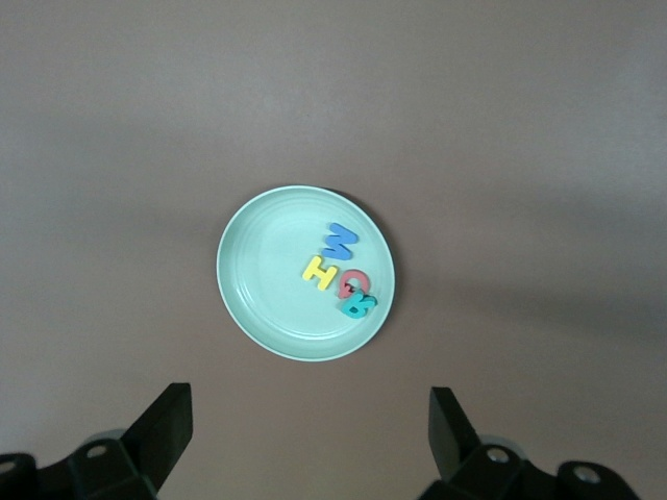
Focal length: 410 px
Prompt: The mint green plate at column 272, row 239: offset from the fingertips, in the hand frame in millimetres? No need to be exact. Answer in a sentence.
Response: From the current fingertip position, the mint green plate is reached by moving 63 millimetres left, 54 millimetres up and 300 millimetres forward.

